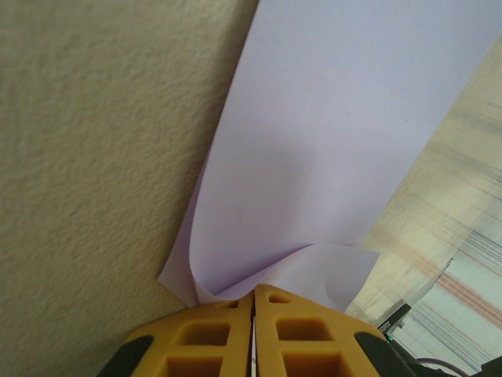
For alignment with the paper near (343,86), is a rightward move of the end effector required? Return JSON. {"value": true}
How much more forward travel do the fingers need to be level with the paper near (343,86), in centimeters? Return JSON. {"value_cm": 0.7}
